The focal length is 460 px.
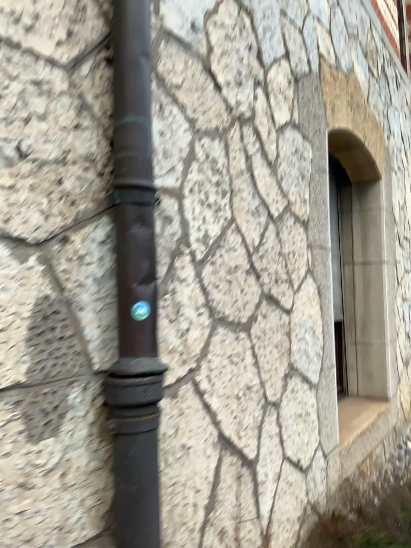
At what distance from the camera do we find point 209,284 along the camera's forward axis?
62.0 inches

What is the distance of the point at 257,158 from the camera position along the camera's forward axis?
1.93 meters

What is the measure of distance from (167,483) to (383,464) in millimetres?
1856

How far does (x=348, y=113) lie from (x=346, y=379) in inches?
84.4

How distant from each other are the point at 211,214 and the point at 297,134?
1.01 metres

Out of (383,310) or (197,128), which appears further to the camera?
(383,310)

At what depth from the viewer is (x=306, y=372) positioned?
2.26 metres

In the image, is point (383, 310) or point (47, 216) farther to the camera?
point (383, 310)

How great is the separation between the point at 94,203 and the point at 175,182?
1.20ft

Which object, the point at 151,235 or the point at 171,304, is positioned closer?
the point at 151,235

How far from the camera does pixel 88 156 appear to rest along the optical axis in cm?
113

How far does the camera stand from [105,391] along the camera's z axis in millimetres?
1108

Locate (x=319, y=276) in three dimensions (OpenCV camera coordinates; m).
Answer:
(0.63, 0.04, 2.51)

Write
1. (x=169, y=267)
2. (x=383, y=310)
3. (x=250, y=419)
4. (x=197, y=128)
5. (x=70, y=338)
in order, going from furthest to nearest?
1. (x=383, y=310)
2. (x=250, y=419)
3. (x=197, y=128)
4. (x=169, y=267)
5. (x=70, y=338)

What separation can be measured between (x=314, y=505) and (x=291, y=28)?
7.88ft

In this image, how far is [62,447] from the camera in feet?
3.39

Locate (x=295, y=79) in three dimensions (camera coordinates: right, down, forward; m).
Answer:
(0.47, -0.98, 2.37)

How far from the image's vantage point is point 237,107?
1822 millimetres

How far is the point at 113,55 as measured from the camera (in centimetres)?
119

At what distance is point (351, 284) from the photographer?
3.90 meters

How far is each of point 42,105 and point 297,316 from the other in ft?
5.15

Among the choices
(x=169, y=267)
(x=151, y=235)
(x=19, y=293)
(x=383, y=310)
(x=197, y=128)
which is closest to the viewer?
(x=19, y=293)

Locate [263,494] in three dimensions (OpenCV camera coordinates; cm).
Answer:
(23, 89, 180)
